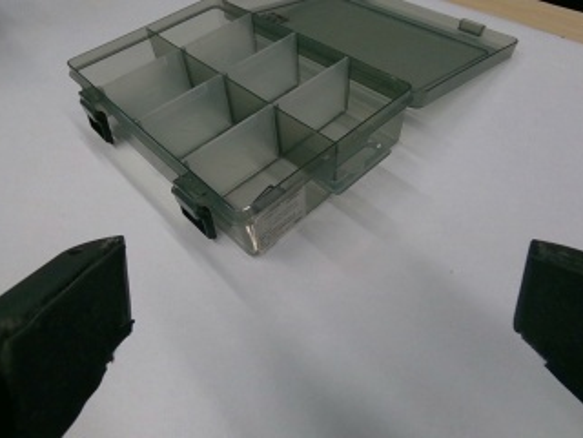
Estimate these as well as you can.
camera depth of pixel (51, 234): 23.2 centimetres
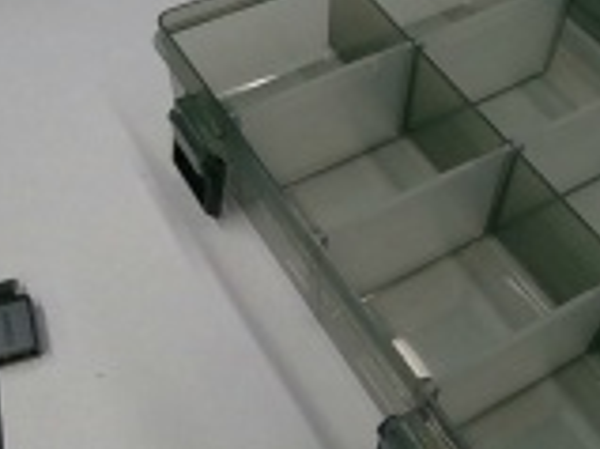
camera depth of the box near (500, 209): 24.5 centimetres
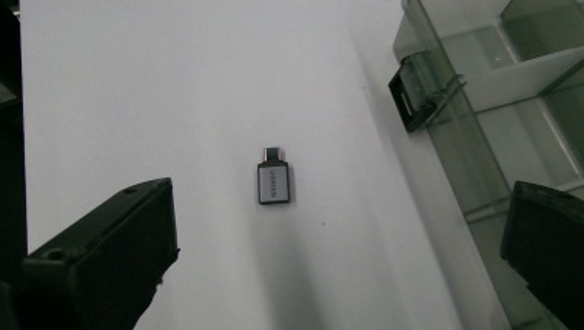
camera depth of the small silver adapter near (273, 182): 15.4 centimetres
